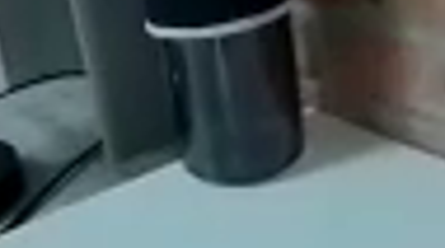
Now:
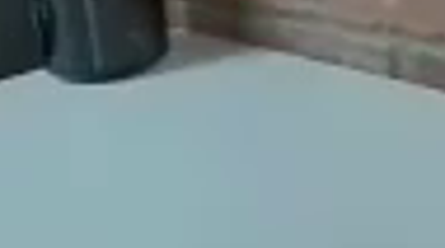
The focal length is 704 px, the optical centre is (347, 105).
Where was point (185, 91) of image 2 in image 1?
[321, 193]
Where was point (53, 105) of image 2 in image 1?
[192, 206]
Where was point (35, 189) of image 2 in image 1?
out of view
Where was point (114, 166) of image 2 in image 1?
out of view
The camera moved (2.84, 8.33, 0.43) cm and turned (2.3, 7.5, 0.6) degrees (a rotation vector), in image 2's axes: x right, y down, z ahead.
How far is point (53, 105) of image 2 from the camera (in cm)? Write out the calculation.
Same point in image 1: (192, 206)
Lens distortion: too large to triangulate
Depth by eye ~ 39.2 cm
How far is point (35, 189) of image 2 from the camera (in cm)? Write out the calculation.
Same point in image 1: out of view, so can't triangulate
Depth by eye ~ 29.5 cm
